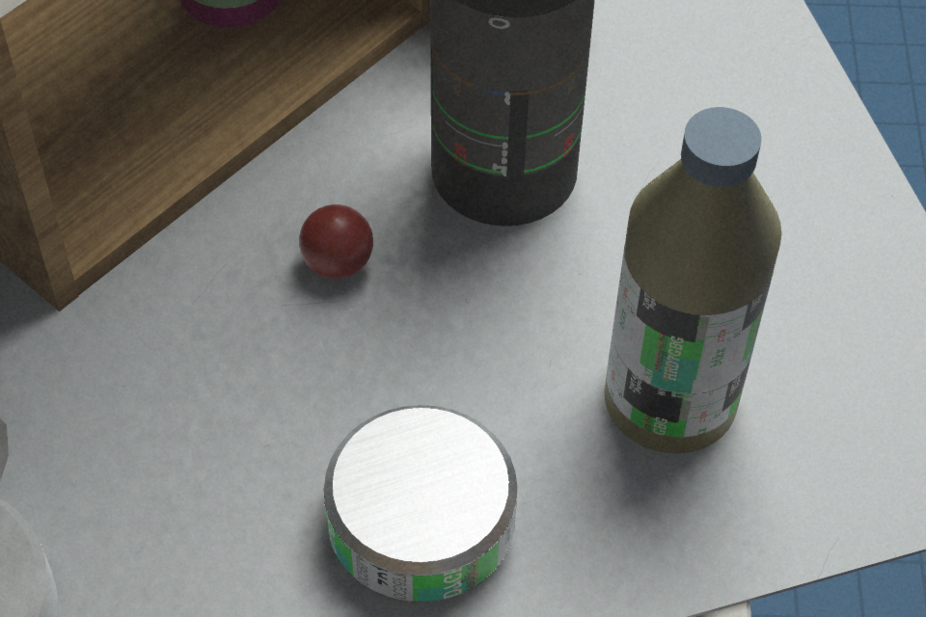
The distance separating the ball located at x=336, y=241 and the bottle located at x=693, y=289 is roughly 20.6 cm.
The distance separating the can located at x=421, y=503 and the point at x=171, y=93 is roughly 29.0 cm.
The distance separating the point at x=694, y=272 and the point at x=22, y=253 is roughly 33.3 cm.
The distance separating the point at x=707, y=187 and the point at x=40, y=56 is roughly 41.8 cm.
The distance separating the point at x=408, y=451 and the point at x=122, y=23 is roughly 32.3 cm.
In this image, the depth of the can located at x=421, y=503 is roughly 77.7 cm.
Along the camera's viewing axis, the ball located at x=336, y=241 is 86.1 cm out.
Measured from the camera, the bottle located at x=693, y=289 is 72.8 cm away.
